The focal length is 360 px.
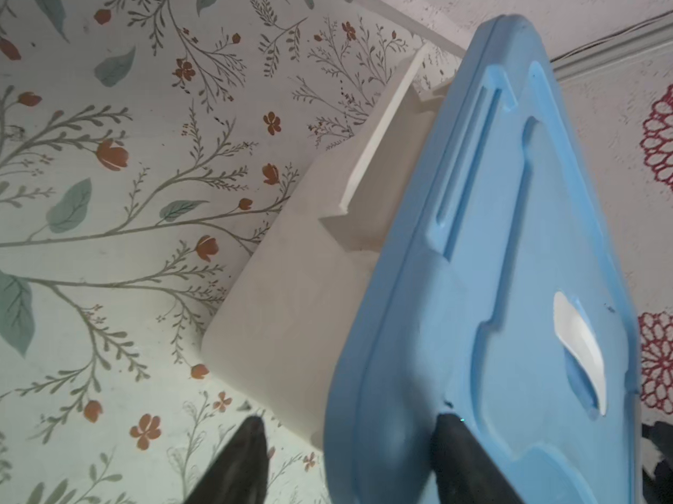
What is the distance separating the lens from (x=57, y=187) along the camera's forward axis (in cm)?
19.9

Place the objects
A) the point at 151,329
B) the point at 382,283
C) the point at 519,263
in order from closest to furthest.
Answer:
the point at 382,283 → the point at 519,263 → the point at 151,329

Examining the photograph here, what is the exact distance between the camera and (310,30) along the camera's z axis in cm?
32.2

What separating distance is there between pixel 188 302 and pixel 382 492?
189 millimetres

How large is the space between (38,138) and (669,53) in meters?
0.852

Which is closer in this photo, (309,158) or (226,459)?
(226,459)

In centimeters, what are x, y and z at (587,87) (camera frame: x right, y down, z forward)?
(48.7, -29.9, 65.6)

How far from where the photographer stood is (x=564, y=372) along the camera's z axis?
0.612ft

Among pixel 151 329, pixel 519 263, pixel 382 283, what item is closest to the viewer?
pixel 382 283

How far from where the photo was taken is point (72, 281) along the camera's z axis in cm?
20.2

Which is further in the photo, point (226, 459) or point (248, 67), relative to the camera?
point (248, 67)

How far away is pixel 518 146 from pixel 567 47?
63.8cm

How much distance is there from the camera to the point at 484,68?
154 millimetres

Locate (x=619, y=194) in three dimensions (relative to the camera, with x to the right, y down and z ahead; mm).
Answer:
(530, -102, 642)

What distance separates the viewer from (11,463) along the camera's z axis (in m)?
0.185

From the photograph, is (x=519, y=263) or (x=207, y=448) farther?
(x=207, y=448)

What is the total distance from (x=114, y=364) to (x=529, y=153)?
0.246 meters

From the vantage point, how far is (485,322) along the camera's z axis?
131 millimetres

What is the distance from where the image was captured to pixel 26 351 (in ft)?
0.621

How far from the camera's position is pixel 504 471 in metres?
0.129

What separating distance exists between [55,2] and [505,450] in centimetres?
30.0

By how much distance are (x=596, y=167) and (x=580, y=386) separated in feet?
2.059

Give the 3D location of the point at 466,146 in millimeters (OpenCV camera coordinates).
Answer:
(49, -37, 131)
